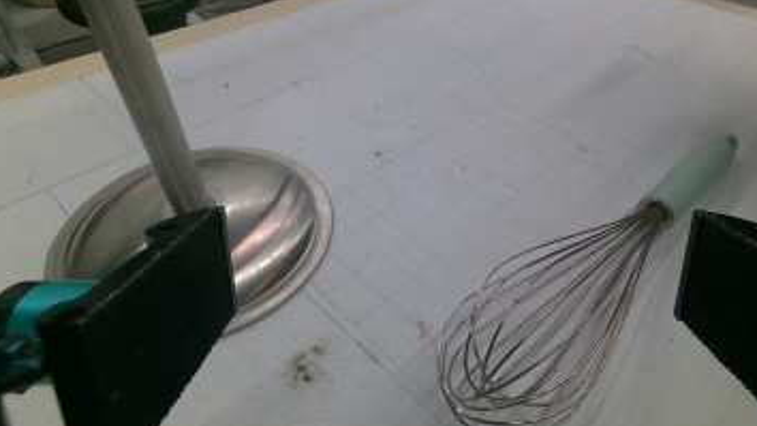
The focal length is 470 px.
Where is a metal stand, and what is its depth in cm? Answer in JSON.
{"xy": [270, 193], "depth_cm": 27.6}
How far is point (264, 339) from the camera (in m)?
0.21
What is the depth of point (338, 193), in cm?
28.8
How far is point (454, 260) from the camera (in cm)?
25.3
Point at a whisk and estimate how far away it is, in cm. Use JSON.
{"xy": [529, 335], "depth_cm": 22.0}
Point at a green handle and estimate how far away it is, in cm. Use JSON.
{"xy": [706, 163], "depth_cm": 29.0}
